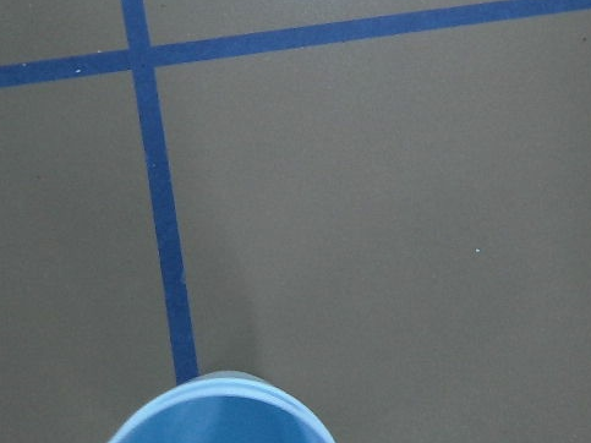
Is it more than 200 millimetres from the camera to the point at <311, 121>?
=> yes
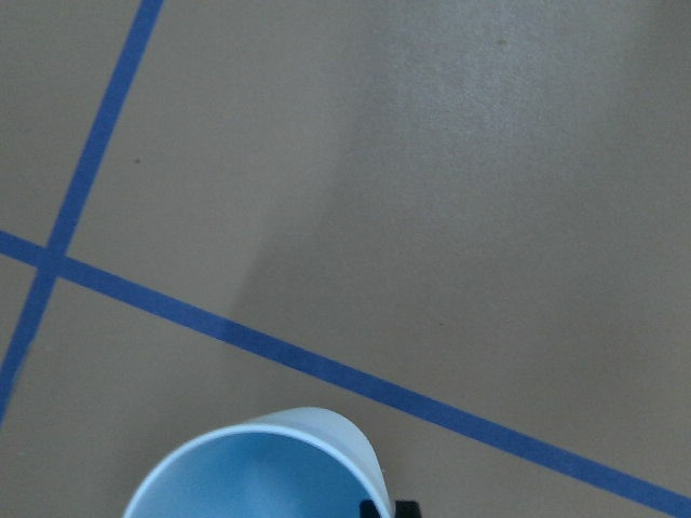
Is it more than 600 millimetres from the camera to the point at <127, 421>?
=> no
